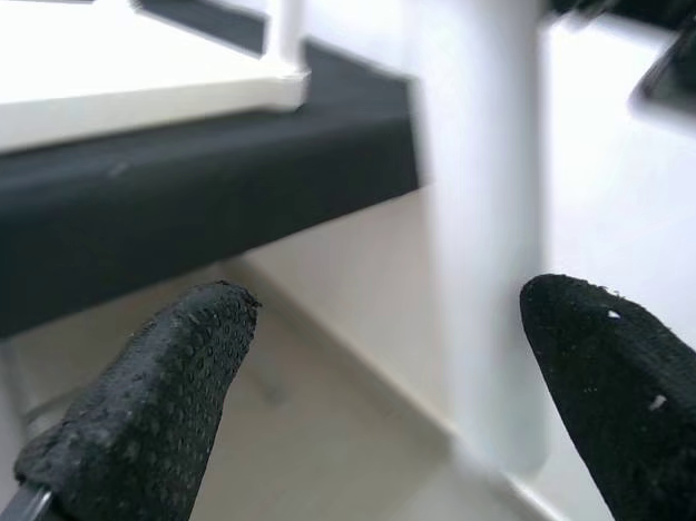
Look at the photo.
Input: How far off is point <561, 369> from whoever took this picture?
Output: Around 8.5 cm.
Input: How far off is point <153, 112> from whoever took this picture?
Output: Around 34.3 cm.
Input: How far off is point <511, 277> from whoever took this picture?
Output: Around 10.4 cm.
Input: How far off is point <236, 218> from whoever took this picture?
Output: Around 36.8 cm.
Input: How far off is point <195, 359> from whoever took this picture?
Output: Around 7.1 cm.
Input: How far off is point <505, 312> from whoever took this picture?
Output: Around 10.7 cm.
